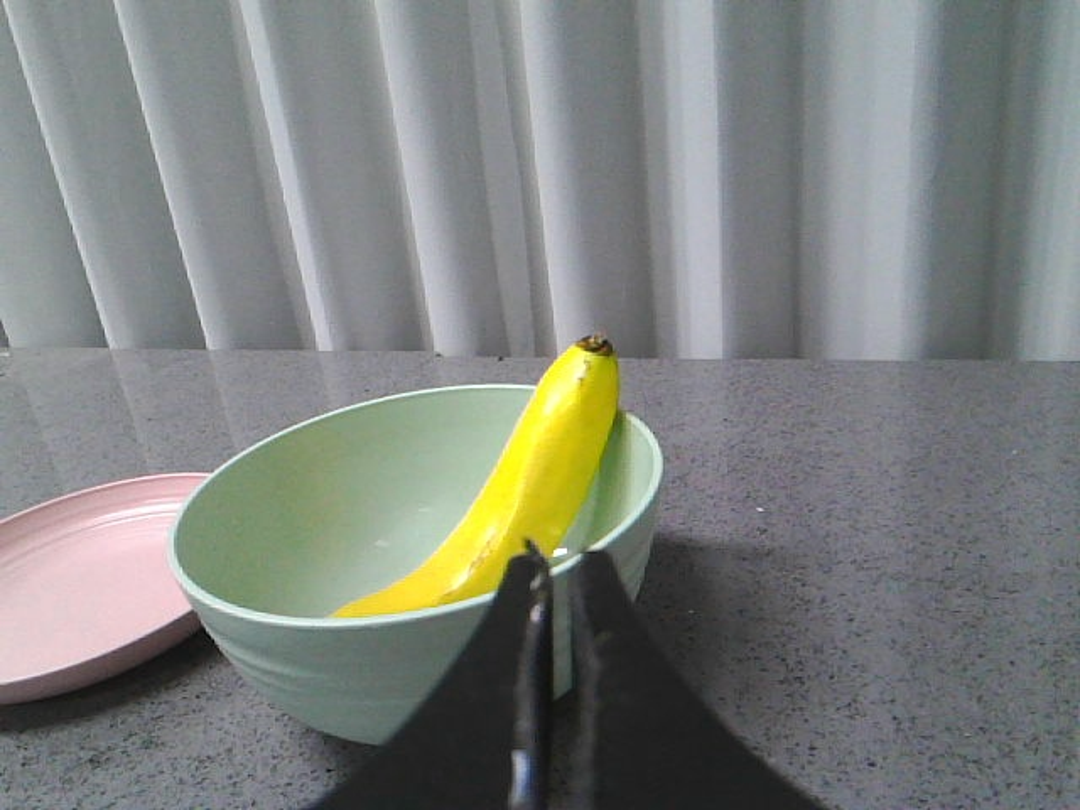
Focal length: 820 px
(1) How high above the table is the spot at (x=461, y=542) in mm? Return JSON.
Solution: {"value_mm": 58}
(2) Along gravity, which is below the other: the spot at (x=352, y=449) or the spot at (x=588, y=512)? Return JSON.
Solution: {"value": "spot at (x=588, y=512)"}
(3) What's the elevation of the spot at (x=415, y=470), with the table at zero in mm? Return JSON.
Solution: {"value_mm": 61}
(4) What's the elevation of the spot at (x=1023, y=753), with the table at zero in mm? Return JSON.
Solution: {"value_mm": 0}
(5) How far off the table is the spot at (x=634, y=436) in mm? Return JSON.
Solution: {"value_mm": 93}
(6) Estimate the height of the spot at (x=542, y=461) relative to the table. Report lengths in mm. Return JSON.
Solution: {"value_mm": 88}
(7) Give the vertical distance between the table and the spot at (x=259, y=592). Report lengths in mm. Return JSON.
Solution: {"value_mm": 47}
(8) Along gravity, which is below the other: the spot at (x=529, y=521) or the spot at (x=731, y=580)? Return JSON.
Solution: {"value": "spot at (x=731, y=580)"}
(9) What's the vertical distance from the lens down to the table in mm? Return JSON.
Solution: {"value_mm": 245}
